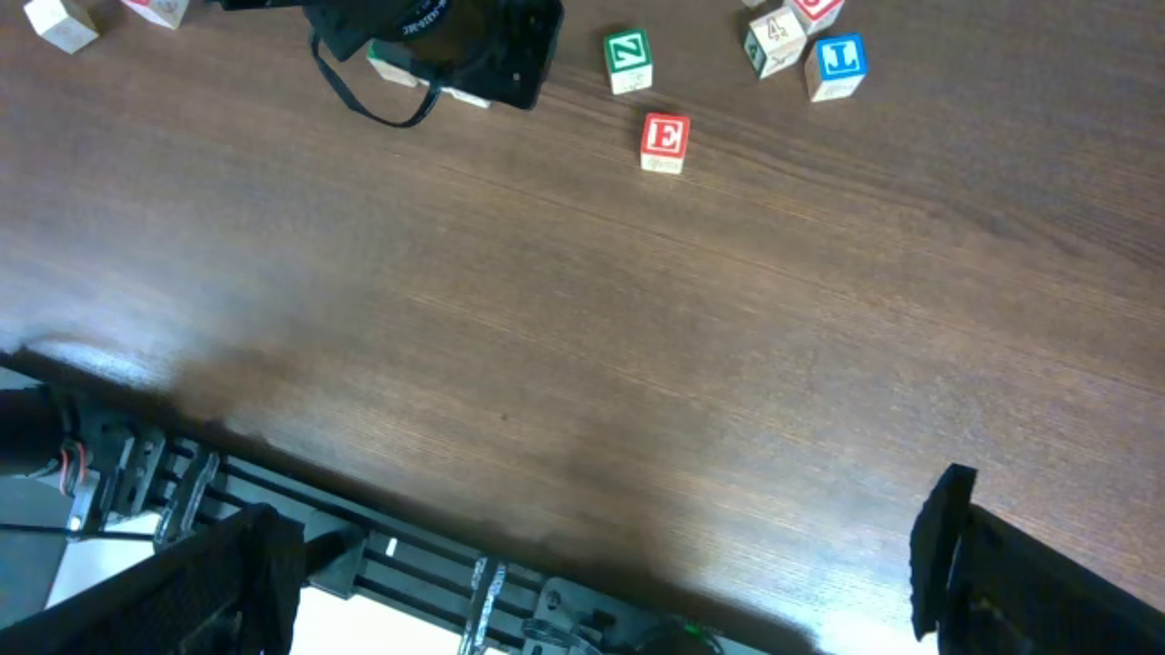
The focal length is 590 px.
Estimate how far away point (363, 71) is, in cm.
47.6
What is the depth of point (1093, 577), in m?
0.07
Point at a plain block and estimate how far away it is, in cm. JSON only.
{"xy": [774, 39], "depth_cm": 41.2}
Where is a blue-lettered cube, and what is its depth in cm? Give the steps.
Position in the image: (834, 66)
Edge pixels: (831, 39), (840, 96)
Size in pixels = √((840 − 831)² + (96 − 39)²) = 58 px
Real size ≈ 3.9 cm
Depth = focal length × real size / size in pixels = 590 × 3.9 / 58 = 39.7 cm
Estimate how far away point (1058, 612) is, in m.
0.06
